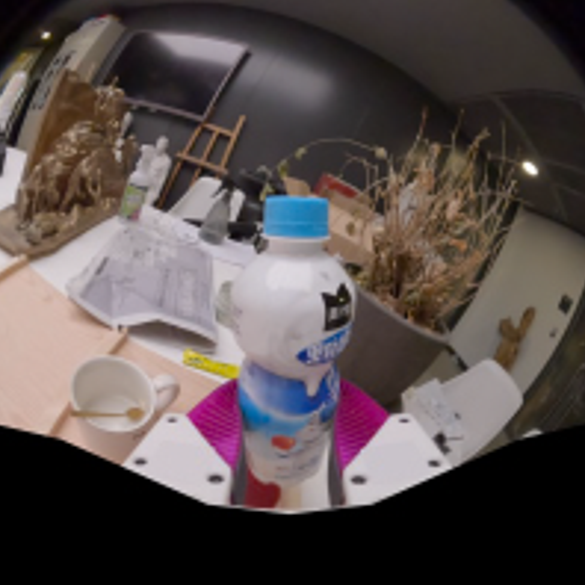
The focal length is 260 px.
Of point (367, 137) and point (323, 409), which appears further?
point (367, 137)

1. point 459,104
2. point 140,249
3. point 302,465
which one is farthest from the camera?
point 459,104

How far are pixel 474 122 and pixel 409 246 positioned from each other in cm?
291.2

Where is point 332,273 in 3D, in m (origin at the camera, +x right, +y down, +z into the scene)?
(0.015, -0.007, 0.097)

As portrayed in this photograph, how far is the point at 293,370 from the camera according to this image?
0.098m

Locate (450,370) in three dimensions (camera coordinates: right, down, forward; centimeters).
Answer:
(206.1, 105.1, 280.0)

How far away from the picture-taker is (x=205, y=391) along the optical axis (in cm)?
31.7

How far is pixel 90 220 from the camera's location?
46.6 cm

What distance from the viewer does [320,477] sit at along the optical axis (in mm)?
270

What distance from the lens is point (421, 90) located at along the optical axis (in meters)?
1.796

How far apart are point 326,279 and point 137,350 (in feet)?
1.077

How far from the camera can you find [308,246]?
0.095 metres

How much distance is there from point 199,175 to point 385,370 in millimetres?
2320

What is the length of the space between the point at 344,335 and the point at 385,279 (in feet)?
1.015

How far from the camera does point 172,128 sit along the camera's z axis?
1.856 meters

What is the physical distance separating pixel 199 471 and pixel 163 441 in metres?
0.021

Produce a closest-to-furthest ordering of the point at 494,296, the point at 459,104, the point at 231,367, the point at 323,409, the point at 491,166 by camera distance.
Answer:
the point at 323,409, the point at 231,367, the point at 459,104, the point at 491,166, the point at 494,296

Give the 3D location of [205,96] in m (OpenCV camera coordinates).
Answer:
(-0.776, -1.726, 1.684)

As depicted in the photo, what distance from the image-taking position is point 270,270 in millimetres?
94

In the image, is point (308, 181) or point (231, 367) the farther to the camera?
point (308, 181)

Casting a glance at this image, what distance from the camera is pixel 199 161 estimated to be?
6.371 feet

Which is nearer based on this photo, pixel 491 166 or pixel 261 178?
pixel 261 178

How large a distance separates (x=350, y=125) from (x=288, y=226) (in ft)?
8.143
